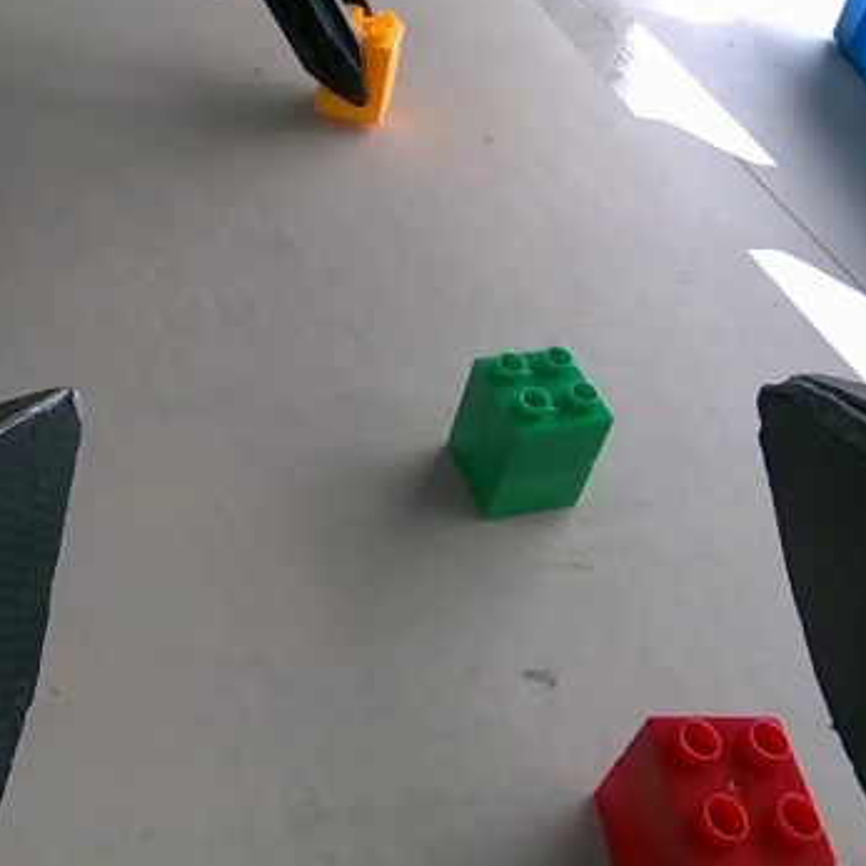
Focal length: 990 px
Between the red cube at (707, 804) and the image centre, which has the smaller pixel x-coordinate, the object or the centre?
=> the centre
Going by the picture, should the red cube at (707, 804) be shifted right or left to make it less off-centre?
=> left
